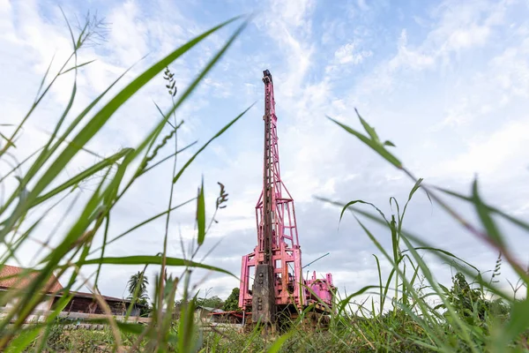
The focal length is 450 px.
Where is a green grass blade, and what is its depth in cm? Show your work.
Position in the image: (152, 262)
Opposite edges: (78, 264), (234, 276)
Span in the image = √((234 - 78)² + (276 - 264)²) = 156 px
Actual span ≈ 20.0 cm
Depth = focal length × actual span / span in the image = 450 × 20.0 / 156 = 57.7 cm
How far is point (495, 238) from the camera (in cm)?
33.1
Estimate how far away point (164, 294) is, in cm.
50.8
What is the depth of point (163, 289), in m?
0.509
